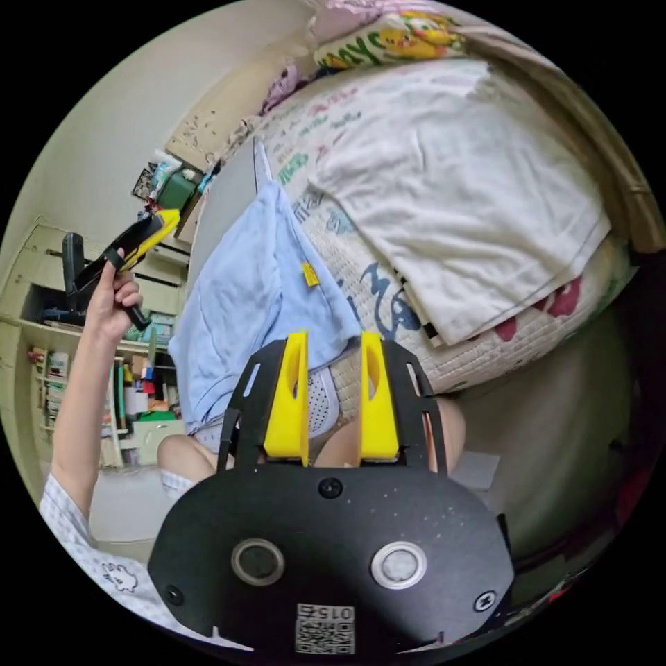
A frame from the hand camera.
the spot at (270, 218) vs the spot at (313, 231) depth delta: 58 mm
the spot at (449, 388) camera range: 224 mm
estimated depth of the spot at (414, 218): 198 mm
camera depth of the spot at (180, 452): 420 mm
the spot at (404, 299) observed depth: 210 mm
